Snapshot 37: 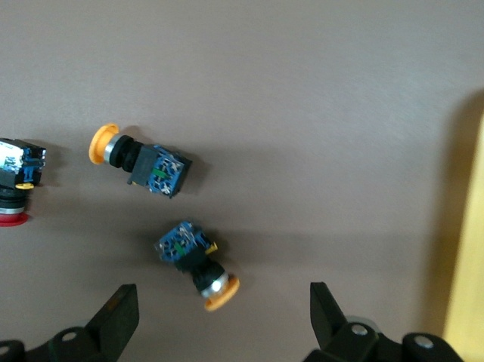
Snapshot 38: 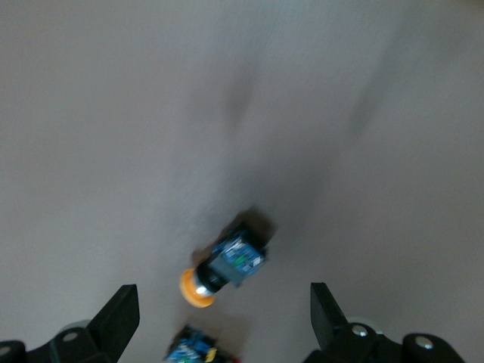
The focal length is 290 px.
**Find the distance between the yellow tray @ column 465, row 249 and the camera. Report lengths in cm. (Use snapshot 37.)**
I'd estimate 22.2cm.

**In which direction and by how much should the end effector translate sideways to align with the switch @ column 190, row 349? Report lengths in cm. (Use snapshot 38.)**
Looks like 4.3cm left.

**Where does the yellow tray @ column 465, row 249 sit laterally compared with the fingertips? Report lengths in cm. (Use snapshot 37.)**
Probably 18.1cm right.

